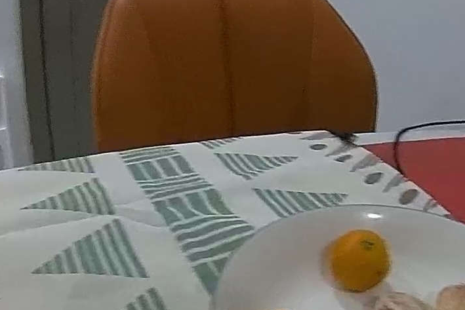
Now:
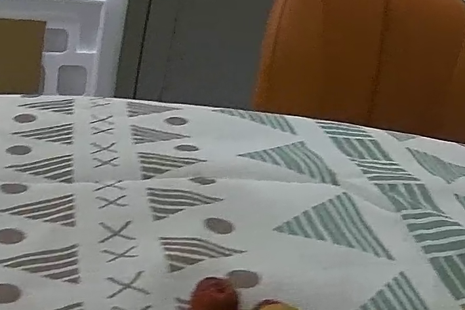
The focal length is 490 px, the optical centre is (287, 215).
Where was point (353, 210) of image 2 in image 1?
[119, 235]
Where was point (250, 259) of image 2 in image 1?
[1, 304]
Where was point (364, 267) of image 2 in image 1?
[110, 291]
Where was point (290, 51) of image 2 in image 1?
[117, 88]
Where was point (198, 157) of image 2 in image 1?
out of view
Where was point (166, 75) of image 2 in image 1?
[77, 133]
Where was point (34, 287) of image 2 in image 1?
out of view
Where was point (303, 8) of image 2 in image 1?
[124, 43]
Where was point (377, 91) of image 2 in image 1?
[233, 101]
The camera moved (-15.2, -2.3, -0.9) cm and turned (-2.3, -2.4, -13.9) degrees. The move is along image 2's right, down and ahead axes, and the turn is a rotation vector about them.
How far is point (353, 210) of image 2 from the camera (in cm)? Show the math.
Match in image 1: (119, 235)
Lens distortion: too large to triangulate
Depth ≈ 35.2 cm
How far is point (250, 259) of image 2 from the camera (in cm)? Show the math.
Match in image 1: (1, 304)
Lens distortion: too large to triangulate
Depth ≈ 27.8 cm
